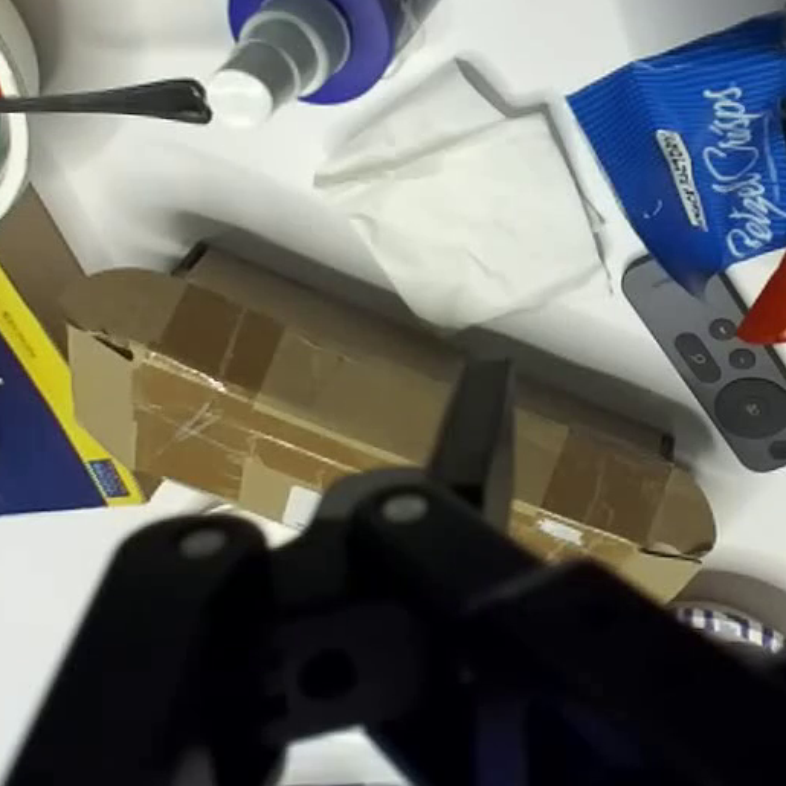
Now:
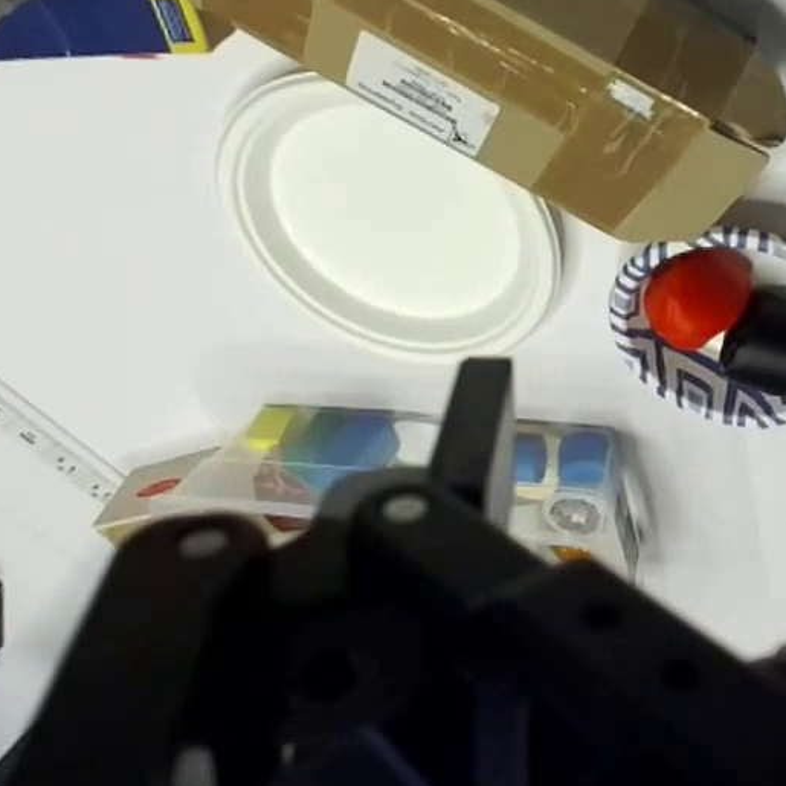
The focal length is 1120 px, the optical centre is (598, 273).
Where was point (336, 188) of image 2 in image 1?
hidden
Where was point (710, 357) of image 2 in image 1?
hidden
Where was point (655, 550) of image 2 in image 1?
out of view
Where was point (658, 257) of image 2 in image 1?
hidden
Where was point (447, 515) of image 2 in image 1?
on the gripper
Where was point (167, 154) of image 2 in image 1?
hidden
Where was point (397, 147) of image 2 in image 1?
hidden
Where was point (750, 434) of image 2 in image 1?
hidden
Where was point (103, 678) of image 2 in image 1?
on the gripper
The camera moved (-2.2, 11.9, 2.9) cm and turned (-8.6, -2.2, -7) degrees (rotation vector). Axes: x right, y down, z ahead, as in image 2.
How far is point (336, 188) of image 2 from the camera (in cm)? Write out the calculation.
In image 1: hidden, so can't triangulate
Depth ≈ 69.2 cm
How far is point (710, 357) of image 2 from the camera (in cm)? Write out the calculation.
In image 1: hidden, so can't triangulate
Depth ≈ 68.2 cm
